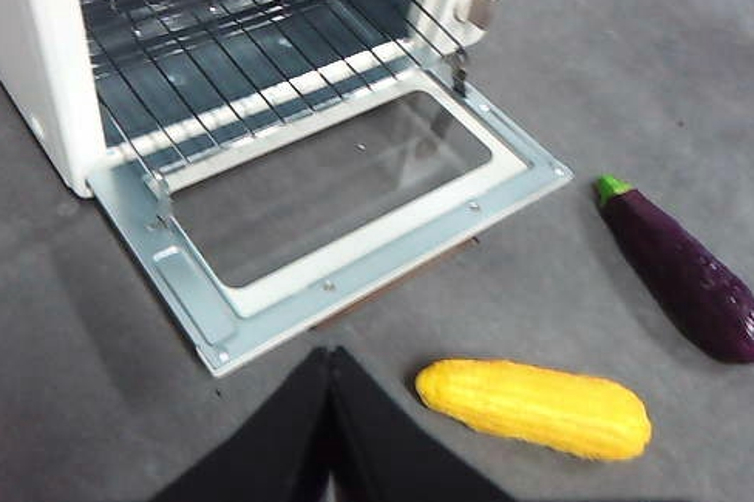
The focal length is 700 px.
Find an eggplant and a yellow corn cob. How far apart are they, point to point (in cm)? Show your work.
Eggplant: pixel (709, 305), depth ≈ 46.1 cm
Yellow corn cob: pixel (580, 414), depth ≈ 39.5 cm
Offset in the image plane ≈ 12.1 cm
Depth offset = 46.1 - 39.5 = 6.6 cm
Straight-line distance = √(offset in the image plane² + depth offset²) = √(12.1² + 6.6²) = 13.8 cm
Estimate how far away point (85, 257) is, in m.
0.458
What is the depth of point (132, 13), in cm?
56.9
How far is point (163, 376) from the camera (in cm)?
41.7
